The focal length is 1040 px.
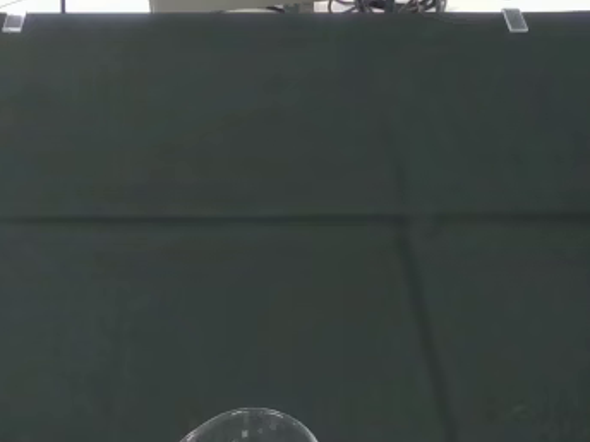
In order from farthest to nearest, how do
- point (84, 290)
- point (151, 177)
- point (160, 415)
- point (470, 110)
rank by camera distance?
point (470, 110) > point (151, 177) > point (84, 290) > point (160, 415)

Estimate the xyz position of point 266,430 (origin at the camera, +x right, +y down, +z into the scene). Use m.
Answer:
(-0.014, 0.106, 0.521)

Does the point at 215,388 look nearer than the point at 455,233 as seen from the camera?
Yes

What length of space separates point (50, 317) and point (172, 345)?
0.289ft

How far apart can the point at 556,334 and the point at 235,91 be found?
381 millimetres

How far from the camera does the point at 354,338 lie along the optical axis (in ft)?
2.317

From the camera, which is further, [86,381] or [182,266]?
[182,266]

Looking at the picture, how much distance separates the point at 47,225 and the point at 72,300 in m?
0.088

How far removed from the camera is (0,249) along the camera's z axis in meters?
0.764

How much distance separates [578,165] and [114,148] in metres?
0.385

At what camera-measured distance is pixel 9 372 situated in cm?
66.8

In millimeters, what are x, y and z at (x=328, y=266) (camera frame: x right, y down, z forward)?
(24, 33, 764)

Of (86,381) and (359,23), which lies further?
(359,23)

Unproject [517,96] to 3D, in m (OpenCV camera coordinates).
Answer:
(0.200, -0.112, 0.960)

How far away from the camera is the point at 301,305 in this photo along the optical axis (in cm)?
73.0

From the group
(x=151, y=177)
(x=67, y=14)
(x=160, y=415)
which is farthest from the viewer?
(x=67, y=14)

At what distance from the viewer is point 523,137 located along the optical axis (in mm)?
907

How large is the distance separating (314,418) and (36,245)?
0.258 meters

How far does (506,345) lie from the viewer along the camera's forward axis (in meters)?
0.708

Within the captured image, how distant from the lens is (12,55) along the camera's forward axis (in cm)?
98.4

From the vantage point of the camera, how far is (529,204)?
0.833 metres

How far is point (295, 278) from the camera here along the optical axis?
75.2 centimetres

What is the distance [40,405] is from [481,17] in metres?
0.637
